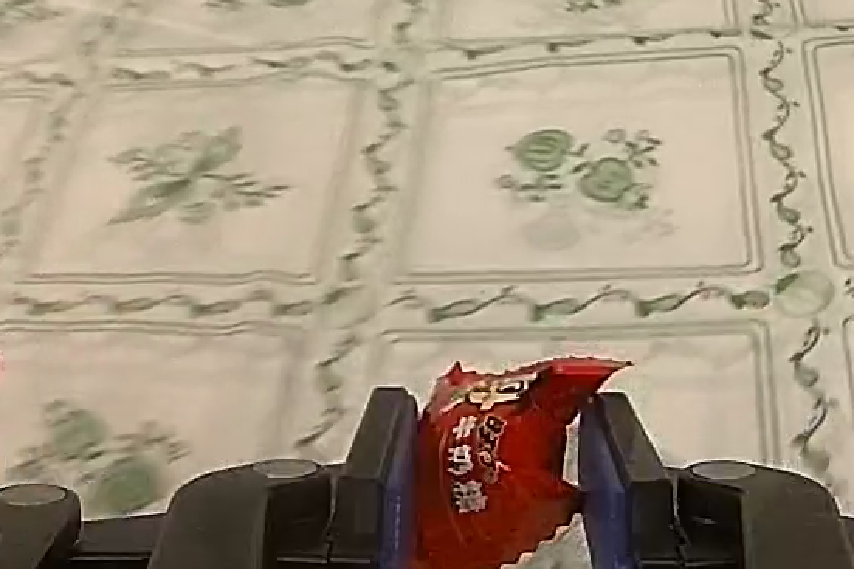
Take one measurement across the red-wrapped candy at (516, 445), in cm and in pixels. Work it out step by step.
Real size ~ 2.4 cm
Opposite edges: (508, 565), (522, 367)
Size in pixels = sqrt((522 - 508)**2 + (565 - 367)**2) = 198 px
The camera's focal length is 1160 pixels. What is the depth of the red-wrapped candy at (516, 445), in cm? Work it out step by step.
Depth = focal length * real size / size in pixels = 1160 * 2.4 / 198 = 14.1 cm
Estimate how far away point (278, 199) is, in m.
0.290
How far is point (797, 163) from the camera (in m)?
0.275
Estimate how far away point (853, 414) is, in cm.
22.1
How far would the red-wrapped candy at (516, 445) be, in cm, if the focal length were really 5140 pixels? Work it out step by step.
Depth = focal length * real size / size in pixels = 5140 * 2.4 / 198 = 62.3 cm
